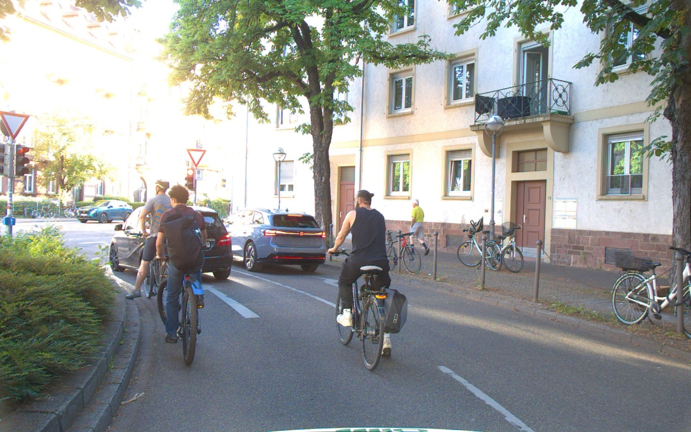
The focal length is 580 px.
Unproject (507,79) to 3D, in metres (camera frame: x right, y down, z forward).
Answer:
(4.93, -3.98, 18.28)

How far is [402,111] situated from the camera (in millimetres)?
22482

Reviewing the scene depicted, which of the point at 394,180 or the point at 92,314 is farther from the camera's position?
the point at 394,180

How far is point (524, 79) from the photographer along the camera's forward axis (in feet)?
59.2

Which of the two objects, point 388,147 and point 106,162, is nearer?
point 388,147

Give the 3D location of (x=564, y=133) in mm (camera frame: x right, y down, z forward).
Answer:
(5893, -2097, 16083)

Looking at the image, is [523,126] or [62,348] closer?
[62,348]

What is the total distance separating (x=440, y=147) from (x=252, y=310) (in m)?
13.1

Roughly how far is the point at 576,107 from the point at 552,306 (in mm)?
8196

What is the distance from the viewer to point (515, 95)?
18.0 metres

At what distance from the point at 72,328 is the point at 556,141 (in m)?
14.0

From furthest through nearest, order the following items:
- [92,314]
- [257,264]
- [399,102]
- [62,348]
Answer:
[399,102], [257,264], [92,314], [62,348]

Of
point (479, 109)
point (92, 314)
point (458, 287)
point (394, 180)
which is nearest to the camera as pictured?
point (92, 314)

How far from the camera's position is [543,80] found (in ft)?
61.3

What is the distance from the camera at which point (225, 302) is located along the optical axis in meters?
9.58

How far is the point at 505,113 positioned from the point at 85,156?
40.6 meters

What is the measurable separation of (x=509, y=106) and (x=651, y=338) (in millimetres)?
10742

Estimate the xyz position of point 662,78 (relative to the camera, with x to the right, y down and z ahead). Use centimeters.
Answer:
(459, -188, 856)

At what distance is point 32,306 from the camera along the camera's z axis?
4.76m

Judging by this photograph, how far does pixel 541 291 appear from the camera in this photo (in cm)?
1115

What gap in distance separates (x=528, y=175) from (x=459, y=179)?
3579mm

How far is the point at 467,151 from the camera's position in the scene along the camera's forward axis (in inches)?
784

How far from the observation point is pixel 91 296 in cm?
596
